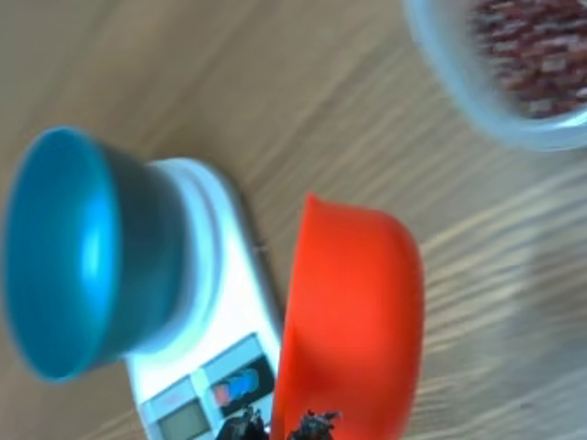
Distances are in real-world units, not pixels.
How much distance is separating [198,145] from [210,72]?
5.7 centimetres

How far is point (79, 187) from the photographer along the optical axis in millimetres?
426

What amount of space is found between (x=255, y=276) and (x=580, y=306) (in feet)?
0.626

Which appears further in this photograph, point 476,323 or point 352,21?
point 352,21

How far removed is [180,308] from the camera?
37.1 centimetres

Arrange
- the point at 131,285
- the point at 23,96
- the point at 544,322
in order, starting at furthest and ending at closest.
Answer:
1. the point at 23,96
2. the point at 131,285
3. the point at 544,322

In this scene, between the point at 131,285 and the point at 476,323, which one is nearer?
the point at 476,323

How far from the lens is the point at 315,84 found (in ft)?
1.195

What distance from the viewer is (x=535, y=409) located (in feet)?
0.839

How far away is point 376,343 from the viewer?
0.375ft

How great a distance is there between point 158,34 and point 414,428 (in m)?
0.380

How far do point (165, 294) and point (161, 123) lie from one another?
0.178 m

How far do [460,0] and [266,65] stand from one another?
0.178 metres

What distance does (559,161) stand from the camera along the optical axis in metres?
0.259

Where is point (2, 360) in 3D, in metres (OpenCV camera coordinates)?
(-0.348, 0.168, 0.668)

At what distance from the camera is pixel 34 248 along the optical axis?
1.407ft

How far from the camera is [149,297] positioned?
1.131 feet

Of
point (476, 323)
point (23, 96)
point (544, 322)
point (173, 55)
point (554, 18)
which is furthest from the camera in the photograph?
point (23, 96)

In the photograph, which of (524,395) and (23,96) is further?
(23,96)

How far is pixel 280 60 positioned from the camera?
1.270ft

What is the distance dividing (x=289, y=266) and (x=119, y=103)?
0.264m

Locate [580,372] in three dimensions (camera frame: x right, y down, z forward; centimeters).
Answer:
(12.5, 6.7, 24.5)

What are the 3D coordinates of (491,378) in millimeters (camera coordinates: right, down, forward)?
(96, 76, 271)
